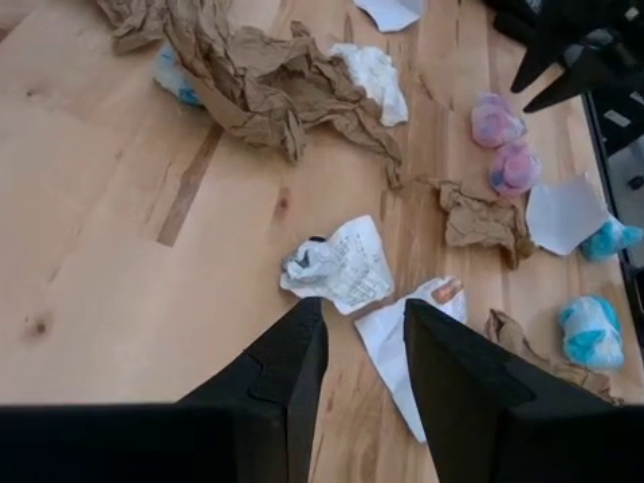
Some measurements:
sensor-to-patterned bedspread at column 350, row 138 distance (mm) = Can't see any patterned bedspread.
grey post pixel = Not in the image.
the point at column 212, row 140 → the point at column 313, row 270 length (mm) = 107
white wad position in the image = column 337, row 263
